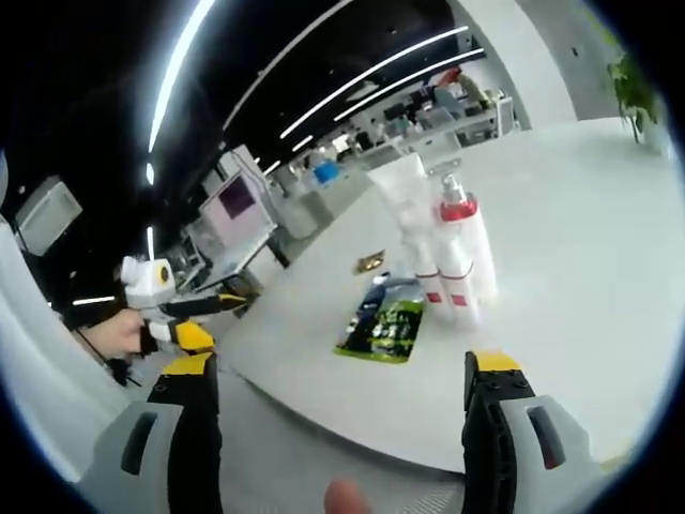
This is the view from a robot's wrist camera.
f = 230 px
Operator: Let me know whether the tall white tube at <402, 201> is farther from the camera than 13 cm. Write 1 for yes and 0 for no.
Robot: 1
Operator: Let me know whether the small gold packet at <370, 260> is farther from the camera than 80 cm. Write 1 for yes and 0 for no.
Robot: 0
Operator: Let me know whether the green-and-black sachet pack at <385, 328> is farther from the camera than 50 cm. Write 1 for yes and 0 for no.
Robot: 0
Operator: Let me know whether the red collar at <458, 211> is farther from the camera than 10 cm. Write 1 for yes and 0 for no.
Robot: 1
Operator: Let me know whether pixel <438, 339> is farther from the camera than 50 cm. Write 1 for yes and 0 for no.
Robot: 0
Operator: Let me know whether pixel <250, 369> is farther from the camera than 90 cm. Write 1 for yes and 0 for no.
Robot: 0
